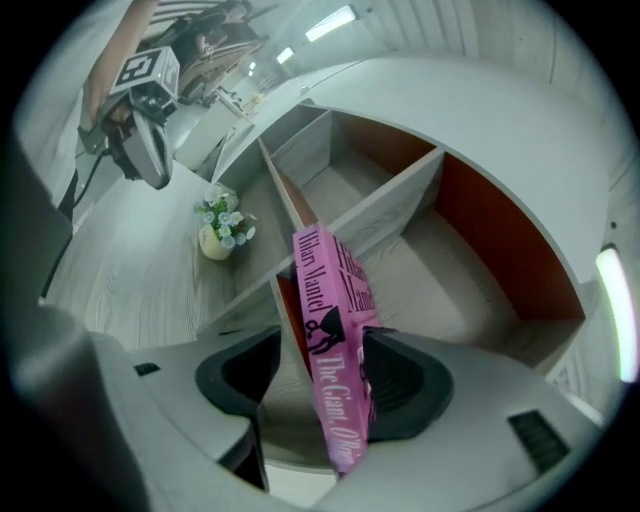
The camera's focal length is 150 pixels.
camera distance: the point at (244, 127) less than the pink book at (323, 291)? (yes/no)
no

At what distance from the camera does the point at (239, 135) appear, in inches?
It's roughly 61.2 in from the lens.

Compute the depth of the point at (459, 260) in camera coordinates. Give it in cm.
The point at (459, 260) sits about 19.2 cm away.

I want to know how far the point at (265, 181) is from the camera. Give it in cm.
The camera is 57.7 cm from the point at (265, 181).

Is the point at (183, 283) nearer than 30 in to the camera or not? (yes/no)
yes

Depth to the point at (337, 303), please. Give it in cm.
The depth is 10.1 cm.

